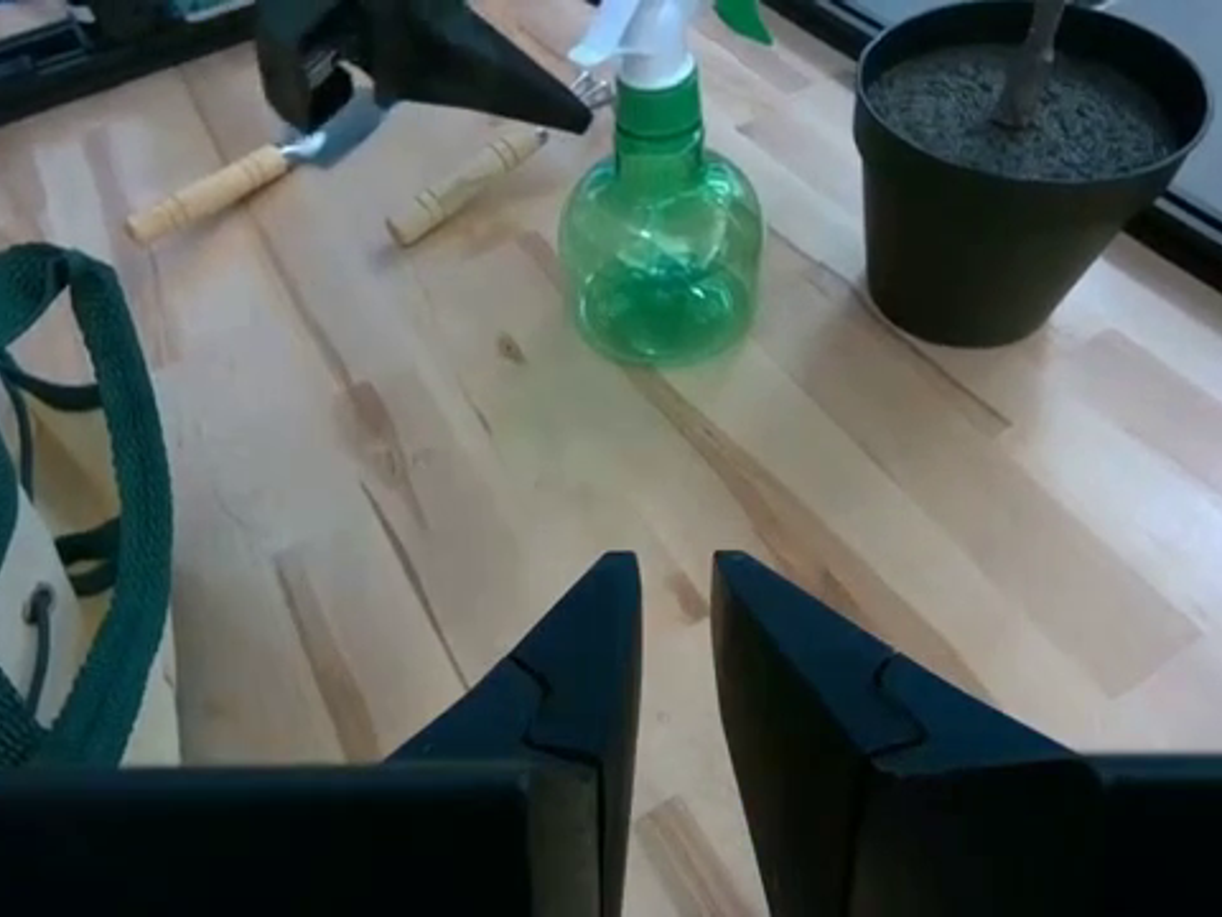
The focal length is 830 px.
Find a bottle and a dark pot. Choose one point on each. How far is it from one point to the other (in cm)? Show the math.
Bottle: at (663, 215), depth ≈ 32.2 cm
Dark pot: at (986, 240), depth ≈ 29.3 cm
Offset across the image ≈ 11.5 cm
Depth offset = 32.2 - 29.3 = 2.9 cm
Total distance = sqrt(offset across the image^2 + depth offset^2) = sqrt(11.5^2 + 2.9^2) = 11.9 cm
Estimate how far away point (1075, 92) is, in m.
0.314
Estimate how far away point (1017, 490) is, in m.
0.310
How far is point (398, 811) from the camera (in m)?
0.034
